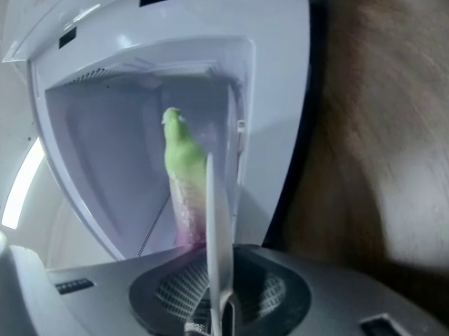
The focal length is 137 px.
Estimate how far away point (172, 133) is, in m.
0.098
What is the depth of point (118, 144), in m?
0.179
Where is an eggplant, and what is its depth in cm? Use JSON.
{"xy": [184, 182], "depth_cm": 10.1}
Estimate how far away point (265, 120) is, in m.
0.073
